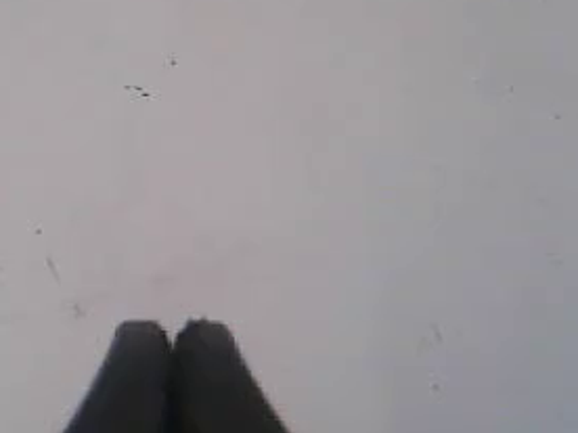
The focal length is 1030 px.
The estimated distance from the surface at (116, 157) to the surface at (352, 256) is 7 cm.
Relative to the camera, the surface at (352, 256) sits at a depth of 28 cm.
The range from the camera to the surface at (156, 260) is 28 cm.
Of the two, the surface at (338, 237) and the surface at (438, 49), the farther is the surface at (438, 49).
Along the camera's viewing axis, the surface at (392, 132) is 30 cm out.
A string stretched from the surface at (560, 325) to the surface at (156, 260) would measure 10 cm.
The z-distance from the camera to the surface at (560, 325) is 27 cm.
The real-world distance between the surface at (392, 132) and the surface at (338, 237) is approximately 4 cm.
